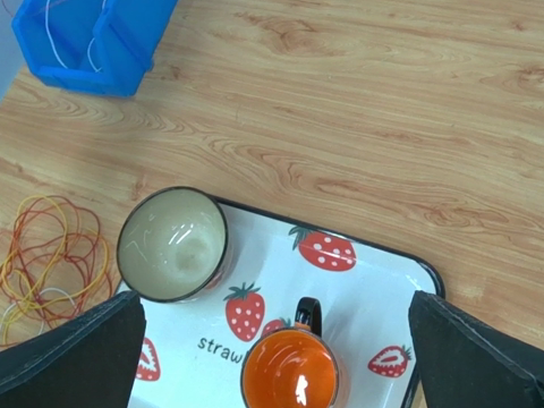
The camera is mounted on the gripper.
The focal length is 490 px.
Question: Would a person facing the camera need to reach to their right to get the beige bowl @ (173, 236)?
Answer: Yes.

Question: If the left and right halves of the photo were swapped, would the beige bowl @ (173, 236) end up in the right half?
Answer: Yes.

